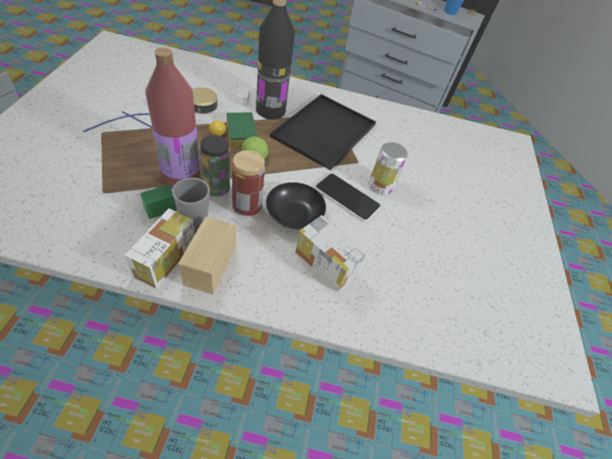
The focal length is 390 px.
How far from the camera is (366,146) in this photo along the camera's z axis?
1111 mm

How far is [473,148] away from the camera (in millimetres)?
1175

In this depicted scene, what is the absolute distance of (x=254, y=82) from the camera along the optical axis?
4.034ft

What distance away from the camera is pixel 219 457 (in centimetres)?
133.2

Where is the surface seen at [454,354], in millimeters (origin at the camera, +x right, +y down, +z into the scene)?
(286, 240, 758)

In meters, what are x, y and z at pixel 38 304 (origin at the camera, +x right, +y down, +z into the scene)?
(-1.060, 0.299, 1.565)

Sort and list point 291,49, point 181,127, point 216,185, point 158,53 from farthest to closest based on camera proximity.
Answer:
point 291,49
point 216,185
point 181,127
point 158,53

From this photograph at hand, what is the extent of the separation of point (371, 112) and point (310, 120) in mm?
207

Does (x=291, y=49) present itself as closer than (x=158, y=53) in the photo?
No

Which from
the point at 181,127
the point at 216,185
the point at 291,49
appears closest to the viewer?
the point at 181,127

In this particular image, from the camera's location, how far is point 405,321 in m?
0.787

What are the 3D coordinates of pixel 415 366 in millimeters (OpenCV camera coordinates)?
(205, 255, 738)

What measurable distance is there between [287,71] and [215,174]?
1.212ft

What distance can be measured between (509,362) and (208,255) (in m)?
0.610

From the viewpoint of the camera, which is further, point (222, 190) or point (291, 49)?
point (291, 49)

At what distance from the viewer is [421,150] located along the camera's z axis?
1.135 m

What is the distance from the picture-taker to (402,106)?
1.261 meters

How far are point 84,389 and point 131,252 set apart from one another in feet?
3.242

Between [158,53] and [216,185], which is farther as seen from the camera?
[216,185]

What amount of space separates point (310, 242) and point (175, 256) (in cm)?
26.5

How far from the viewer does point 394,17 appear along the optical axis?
1979 mm

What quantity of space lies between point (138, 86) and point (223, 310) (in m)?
0.757

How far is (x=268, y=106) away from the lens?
109.2 cm
